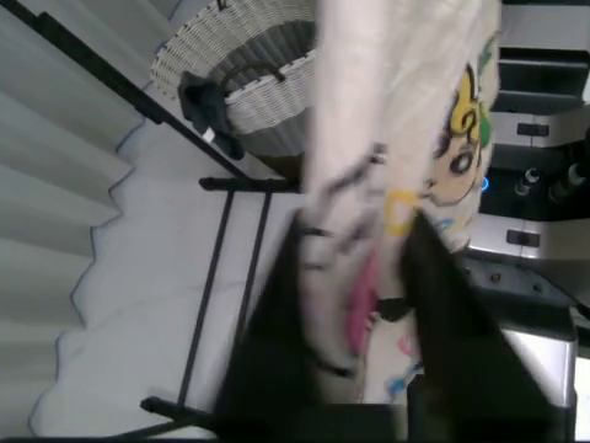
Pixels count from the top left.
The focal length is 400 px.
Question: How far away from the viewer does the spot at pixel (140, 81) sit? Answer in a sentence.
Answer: The camera is separated from the spot at pixel (140, 81) by 1.59 meters.

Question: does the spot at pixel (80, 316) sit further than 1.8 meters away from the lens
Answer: No.

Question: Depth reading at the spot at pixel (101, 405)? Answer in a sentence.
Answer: The camera's distance to the spot at pixel (101, 405) comes out to 1.27 meters.

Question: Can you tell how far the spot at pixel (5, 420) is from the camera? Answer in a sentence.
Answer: The spot at pixel (5, 420) has a depth from the camera of 1.28 meters.

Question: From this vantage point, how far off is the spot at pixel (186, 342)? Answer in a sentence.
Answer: The spot at pixel (186, 342) appears at a camera distance of 1.23 meters.

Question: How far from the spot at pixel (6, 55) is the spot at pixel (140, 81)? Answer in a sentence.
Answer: In the real scene, the spot at pixel (140, 81) and the spot at pixel (6, 55) are separated by 0.48 meters, point to point.

